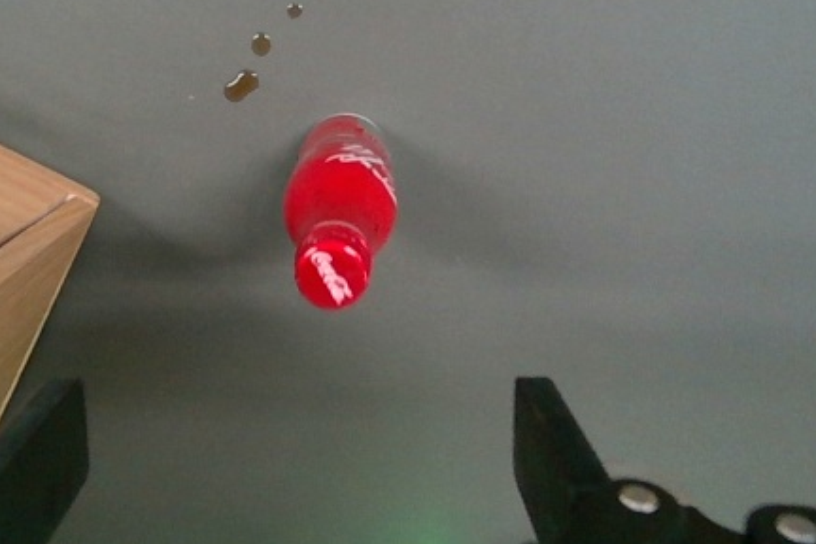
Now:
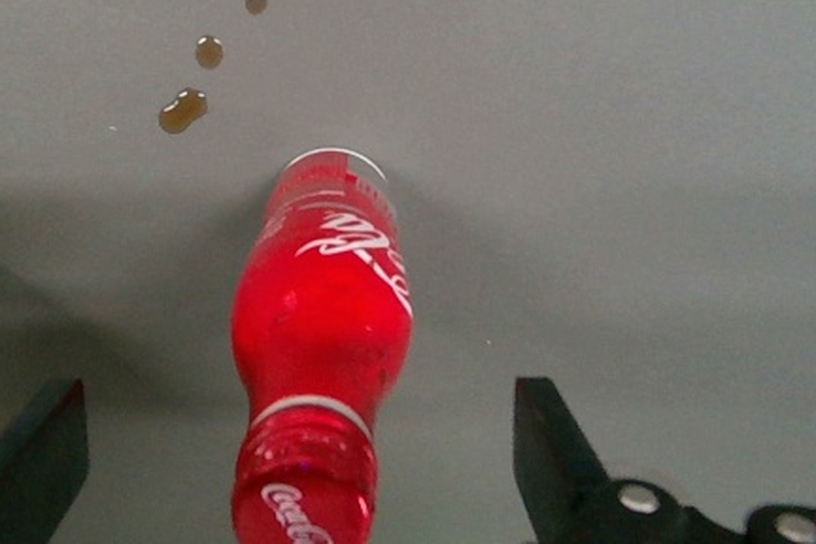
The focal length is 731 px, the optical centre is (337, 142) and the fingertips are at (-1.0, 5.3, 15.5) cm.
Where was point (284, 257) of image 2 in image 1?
[317, 164]
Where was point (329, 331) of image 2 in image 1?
[345, 198]
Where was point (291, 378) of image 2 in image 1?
[322, 214]
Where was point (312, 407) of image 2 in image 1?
[336, 225]
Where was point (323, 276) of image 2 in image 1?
[342, 170]
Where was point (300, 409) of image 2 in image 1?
[329, 226]
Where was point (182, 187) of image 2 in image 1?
[240, 140]
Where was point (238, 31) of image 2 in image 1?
[282, 30]
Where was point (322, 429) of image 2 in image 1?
[342, 233]
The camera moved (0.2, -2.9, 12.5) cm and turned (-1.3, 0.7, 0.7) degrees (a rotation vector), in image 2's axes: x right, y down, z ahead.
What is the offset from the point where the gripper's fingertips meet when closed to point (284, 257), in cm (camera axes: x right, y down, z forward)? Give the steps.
In image 1: (317, 164)
Lens distortion: small
Corrected for the turn = (317, 164) rotated by (1.3, -0.7, -0.7) degrees = (308, 148)
Parallax in y = 148 − 257 = -109 px
Pixels from centre = 148 − 142 = 6 px
Depth = (focal length × move down − pixels from centre × move ahead) ÷ parallax = (731 × (-2.9) − 6 × 12.5) ÷ (-109) = (-2119.9 − 75) ÷ (-109) = -2194.9 ÷ (-109) = 20.1 cm
Right of the camera = (x − centre x) × depth ÷ focal length = (284 − 337) × 20.1 ÷ 731 = -1.5 cm
Down from the camera = (y − centre y) × depth ÷ focal length = (257 − 142) × 20.1 ÷ 731 = 3.2 cm
Offset = (right, down, depth) − fingertips = (-1.5, 3.2, 20.1) − (-1.0, 5.3, 15.5) = (-0.5, -2.1, 4.6) cm
If I closed now, would that point be between the fingertips? no
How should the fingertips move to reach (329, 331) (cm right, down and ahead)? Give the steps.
In image 1: (345, 198)
Lens distortion: small
Corrected for the turn = (345, 198) rotated by (1.3, -0.7, -0.7) degrees = (337, 181)
Parallax in y = 181 − 331 = -150 px
Pixels from centre = 181 − 142 = 39 px
Depth = (focal length × move down − pixels from centre × move ahead) ÷ parallax = (731 × (-2.9) − 39 × 12.5) ÷ (-150) = (-2119.9 − 487.5) ÷ (-150) = -2607.4 ÷ (-150) = 17.4 cm
Right of the camera = (x − centre x) × depth ÷ focal length = (329 − 337) × 17.4 ÷ 731 = -0.2 cm
Down from the camera = (y − centre y) × depth ÷ focal length = (331 − 142) × 17.4 ÷ 731 = 4.5 cm
Offset = (right, down, depth) − fingertips = (-0.2, 4.5, 17.4) − (-1.0, 5.3, 15.5) = (0.8, -0.8, 1.9) cm
If I closed now, would that point be between the fingertips? no
